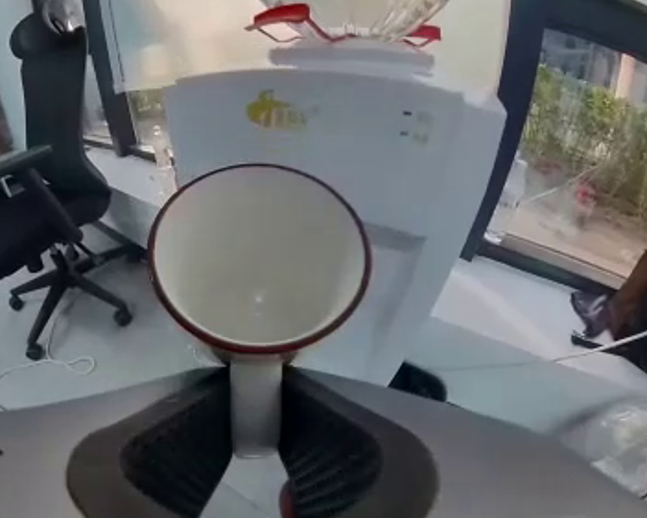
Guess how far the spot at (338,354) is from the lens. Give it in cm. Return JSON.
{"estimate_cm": 36.4}
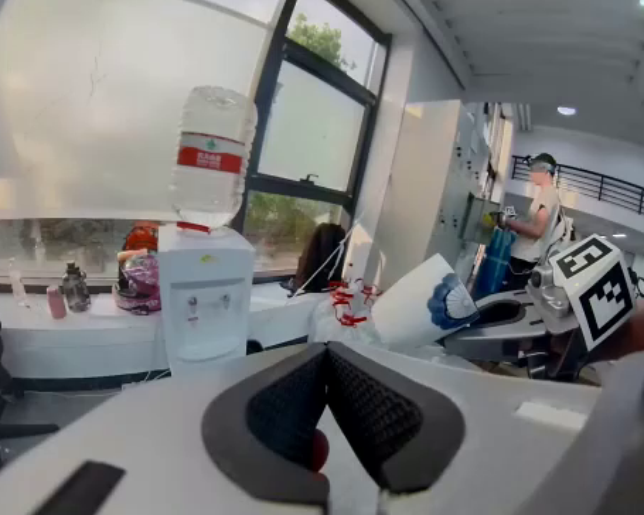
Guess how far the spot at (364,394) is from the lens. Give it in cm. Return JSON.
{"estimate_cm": 7.5}
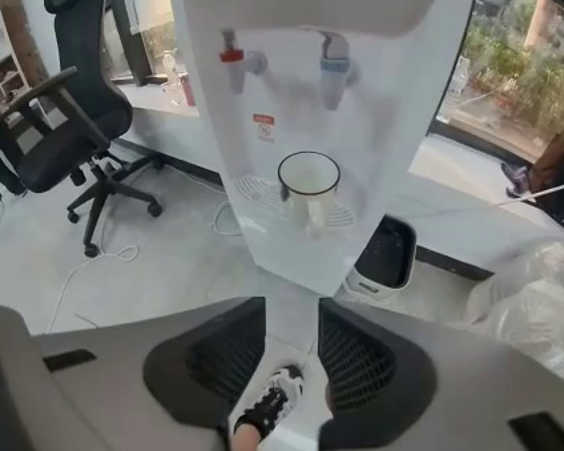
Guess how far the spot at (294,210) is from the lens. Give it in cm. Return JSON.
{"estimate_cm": 25.2}
